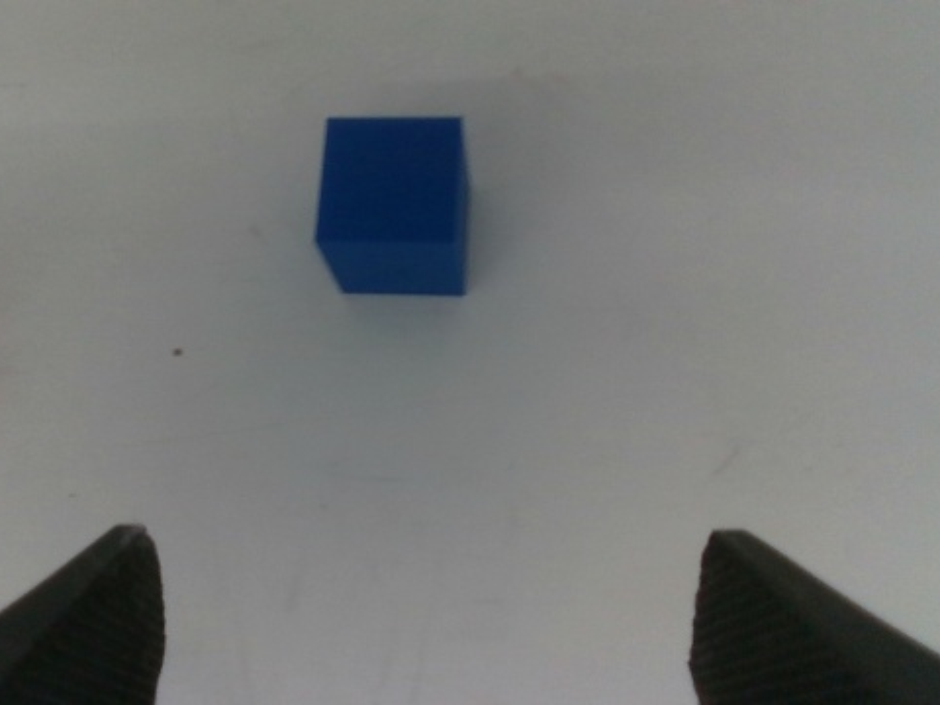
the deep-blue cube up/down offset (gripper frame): up 1.0 cm
